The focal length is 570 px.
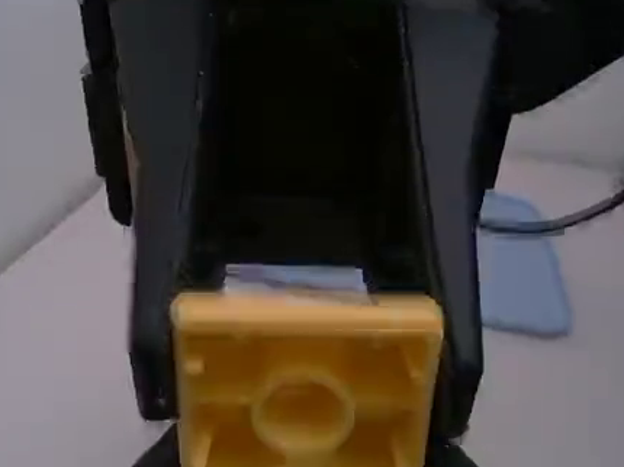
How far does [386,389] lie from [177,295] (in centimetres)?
2.8

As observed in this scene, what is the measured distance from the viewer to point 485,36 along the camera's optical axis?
0.110 meters

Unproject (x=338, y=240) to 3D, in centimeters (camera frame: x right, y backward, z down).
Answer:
(0.7, -14.0, 0.2)

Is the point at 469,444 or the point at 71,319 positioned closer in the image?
the point at 469,444

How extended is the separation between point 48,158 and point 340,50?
0.577m

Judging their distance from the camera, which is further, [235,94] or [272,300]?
[235,94]

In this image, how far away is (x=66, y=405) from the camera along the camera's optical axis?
1.346 feet

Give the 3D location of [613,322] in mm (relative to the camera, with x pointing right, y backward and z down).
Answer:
(297, -562, 88)

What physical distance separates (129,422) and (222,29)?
35.7 cm

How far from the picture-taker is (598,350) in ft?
1.717

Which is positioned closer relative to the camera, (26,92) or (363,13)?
(363,13)

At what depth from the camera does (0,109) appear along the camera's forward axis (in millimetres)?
532

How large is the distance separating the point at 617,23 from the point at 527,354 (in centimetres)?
37.2

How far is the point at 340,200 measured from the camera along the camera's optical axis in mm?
140

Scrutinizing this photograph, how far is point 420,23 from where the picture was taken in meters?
0.111

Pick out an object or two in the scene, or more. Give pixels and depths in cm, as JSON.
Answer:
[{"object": "yellow block", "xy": [305, 463], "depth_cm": 6.9}]

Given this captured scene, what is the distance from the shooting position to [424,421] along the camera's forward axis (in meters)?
0.069

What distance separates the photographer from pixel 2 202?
0.553 meters
